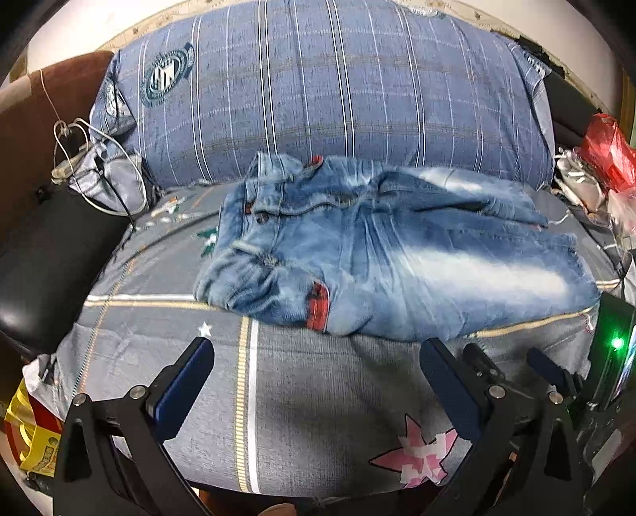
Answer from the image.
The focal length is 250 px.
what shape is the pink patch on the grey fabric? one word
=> Star
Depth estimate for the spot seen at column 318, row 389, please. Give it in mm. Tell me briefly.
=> Around 184 millimetres.
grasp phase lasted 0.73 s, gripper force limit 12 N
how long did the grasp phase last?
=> 0.73 s
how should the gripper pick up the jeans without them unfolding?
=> Pinch all the layers together, lift slowly
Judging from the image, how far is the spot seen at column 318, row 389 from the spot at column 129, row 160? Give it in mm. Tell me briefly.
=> I get 561 millimetres.
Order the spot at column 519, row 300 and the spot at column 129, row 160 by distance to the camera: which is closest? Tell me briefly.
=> The closer one is the spot at column 519, row 300.
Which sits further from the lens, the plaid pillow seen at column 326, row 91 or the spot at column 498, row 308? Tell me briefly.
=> Farther: the plaid pillow seen at column 326, row 91
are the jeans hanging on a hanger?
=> No, they're lying folded on the grey fabric.
